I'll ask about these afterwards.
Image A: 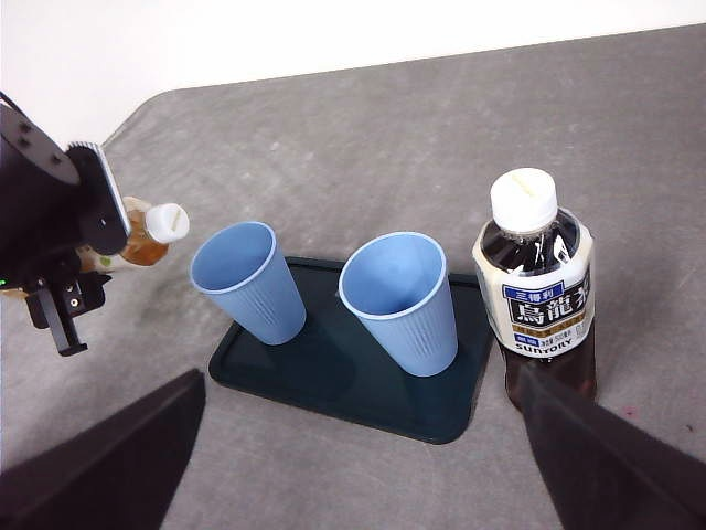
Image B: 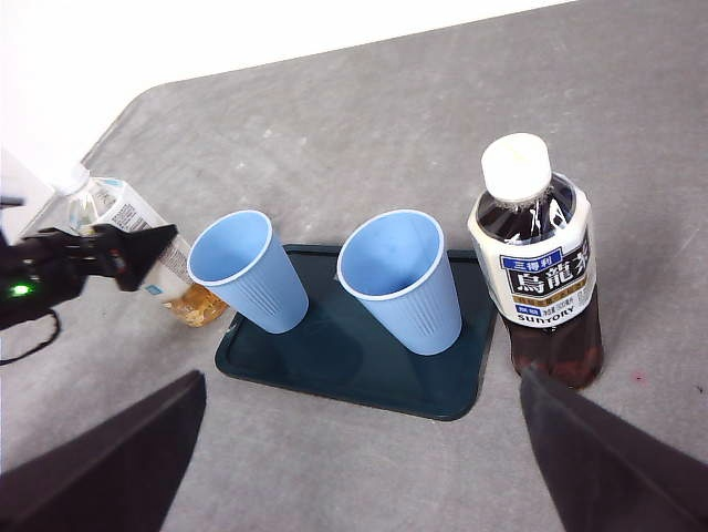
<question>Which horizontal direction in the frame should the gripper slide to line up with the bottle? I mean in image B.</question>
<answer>Right</answer>
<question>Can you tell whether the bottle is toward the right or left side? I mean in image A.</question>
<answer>Right</answer>
